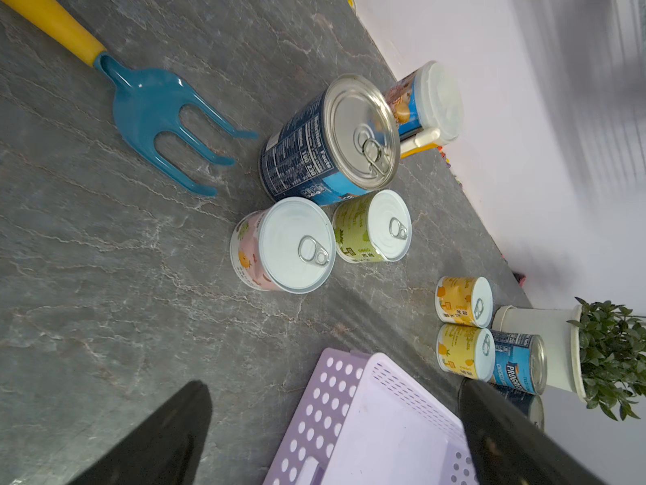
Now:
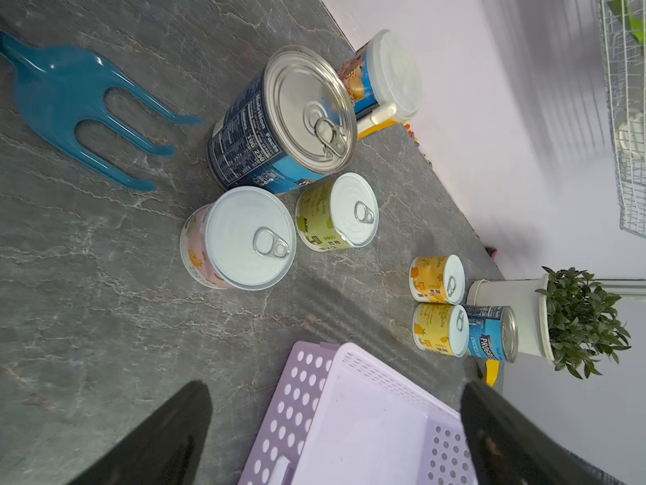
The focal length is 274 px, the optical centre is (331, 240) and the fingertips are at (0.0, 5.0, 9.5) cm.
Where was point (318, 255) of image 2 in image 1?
[350, 266]
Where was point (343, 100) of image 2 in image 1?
[389, 123]
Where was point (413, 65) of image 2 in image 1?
[456, 94]
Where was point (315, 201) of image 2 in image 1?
[352, 215]
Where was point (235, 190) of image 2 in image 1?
[286, 200]
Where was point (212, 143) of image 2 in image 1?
[265, 156]
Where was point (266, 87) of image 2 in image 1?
[325, 109]
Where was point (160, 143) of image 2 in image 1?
[220, 154]
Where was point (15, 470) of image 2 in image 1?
[82, 435]
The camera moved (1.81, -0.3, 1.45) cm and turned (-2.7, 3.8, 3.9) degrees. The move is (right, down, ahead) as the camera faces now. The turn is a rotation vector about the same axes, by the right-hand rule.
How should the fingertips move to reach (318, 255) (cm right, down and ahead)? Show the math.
Match in image 1: (350, 266)
Lens distortion: small
With the camera's turn undone = (350, 266) rotated by (2.7, -3.8, -3.9) degrees = (333, 252)
Parallax in x = 333 - 318 = 15 px
Pixels from centre = 333 - 331 = 2 px
Depth = (focal length × move right - pixels from centre × move ahead) / parallax = (274 × 1.81 - 2 × 1.45) / 15 = (495.94 - 2.9) / 15 = 493.04 / 15 = 32.9 cm
Right of the camera = (x - centre x) × depth / focal length = (318 - 331) × 32.9 / 274 = -1.6 cm
Down from the camera = (y - centre y) × depth / focal length = (255 - 240) × 32.9 / 274 = 1.8 cm
From the fingertips = (right, down, depth) - fingertips = (-1.6, 1.8, 32.9) - (0.0, 5.0, 9.5) = (-1.6, -3.2, 23.4) cm
Between the fingers? no
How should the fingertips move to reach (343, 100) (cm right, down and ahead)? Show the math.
Match in image 1: (389, 123)
Lens distortion: small
With the camera's turn undone = (389, 123) rotated by (2.7, -3.8, -3.9) degrees = (363, 106)
Parallax in x = 363 - 343 = 20 px
Pixels from centre = 363 - 331 = 32 px
Depth = (focal length × move right - pixels from centre × move ahead) / parallax = (274 × 1.81 - 32 × 1.45) / 20 = (495.94 - 46.4) / 20 = 449.54 / 20 = 22.5 cm
Right of the camera ≈ 1.0 cm
Down from the camera ≈ -10.8 cm
From the fingertips = (right, down, depth) - fingertips = (1.0, -10.8, 22.5) - (0.0, 5.0, 9.5) = (1.0, -15.8, 13.0) cm
Between the fingers? no
